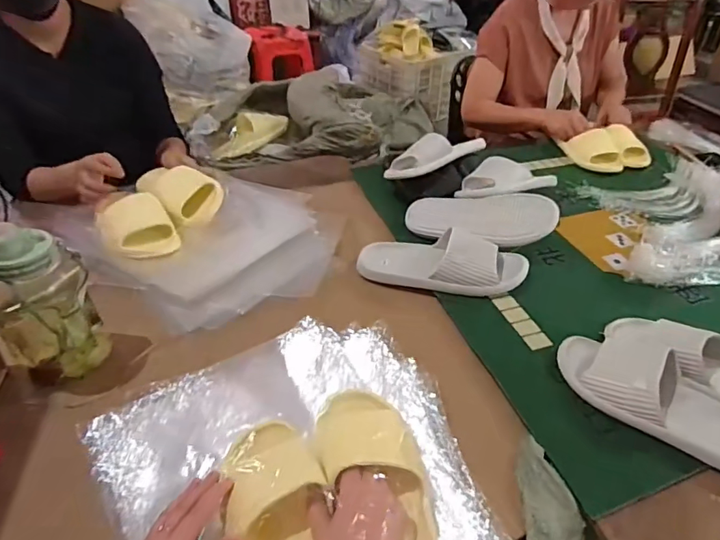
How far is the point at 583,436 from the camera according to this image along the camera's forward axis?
0.641 meters

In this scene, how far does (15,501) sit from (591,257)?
3.032ft

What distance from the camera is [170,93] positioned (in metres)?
2.325

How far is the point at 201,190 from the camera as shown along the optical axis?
0.958m

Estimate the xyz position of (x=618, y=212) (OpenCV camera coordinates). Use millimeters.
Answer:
(558, -124, 1032)

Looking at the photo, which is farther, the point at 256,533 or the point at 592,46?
the point at 592,46

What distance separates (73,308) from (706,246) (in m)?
1.042

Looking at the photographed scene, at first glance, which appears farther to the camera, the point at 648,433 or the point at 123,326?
the point at 123,326

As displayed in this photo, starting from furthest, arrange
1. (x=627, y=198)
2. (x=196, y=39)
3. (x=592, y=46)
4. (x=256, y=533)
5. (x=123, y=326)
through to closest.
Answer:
(x=196, y=39), (x=592, y=46), (x=627, y=198), (x=123, y=326), (x=256, y=533)

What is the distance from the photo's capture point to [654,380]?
59.5cm

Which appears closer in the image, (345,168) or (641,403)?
(641,403)

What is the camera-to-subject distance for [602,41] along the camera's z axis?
1.390m

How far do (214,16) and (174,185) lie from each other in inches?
69.81

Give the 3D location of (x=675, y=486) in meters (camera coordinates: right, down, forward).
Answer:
(0.375, 0.258, 0.562)

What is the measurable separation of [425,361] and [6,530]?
50.7cm

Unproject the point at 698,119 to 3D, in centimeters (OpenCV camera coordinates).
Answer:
(98.0, -43.7, 136.6)

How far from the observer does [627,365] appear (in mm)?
624

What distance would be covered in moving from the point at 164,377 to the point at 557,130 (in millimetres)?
1107

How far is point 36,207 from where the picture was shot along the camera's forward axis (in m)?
0.912

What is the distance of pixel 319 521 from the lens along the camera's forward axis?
1.617ft

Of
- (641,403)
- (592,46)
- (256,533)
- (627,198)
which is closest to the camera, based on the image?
(256,533)

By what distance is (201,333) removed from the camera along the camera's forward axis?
76.5 cm

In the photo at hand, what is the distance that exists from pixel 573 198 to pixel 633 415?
60.3 cm
